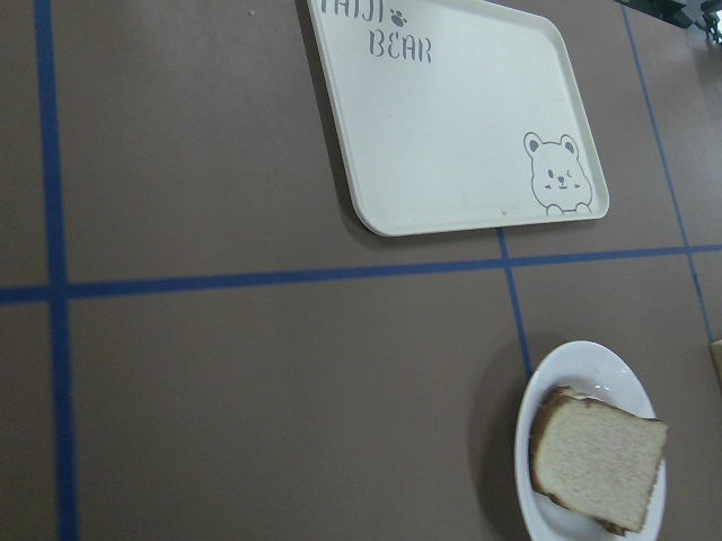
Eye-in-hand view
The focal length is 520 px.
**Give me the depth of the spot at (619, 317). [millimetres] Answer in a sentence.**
I'd say 627 millimetres.

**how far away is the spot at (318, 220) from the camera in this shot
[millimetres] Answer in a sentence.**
It's 429 millimetres away.

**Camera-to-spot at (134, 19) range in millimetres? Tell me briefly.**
383 millimetres.

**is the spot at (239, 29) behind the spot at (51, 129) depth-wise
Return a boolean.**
true

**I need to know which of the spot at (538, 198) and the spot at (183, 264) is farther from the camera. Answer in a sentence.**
My answer is the spot at (538, 198).

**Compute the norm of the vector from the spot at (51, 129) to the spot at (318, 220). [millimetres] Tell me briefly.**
195 millimetres

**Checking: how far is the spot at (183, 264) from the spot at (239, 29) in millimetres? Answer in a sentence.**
It's about 206 millimetres.

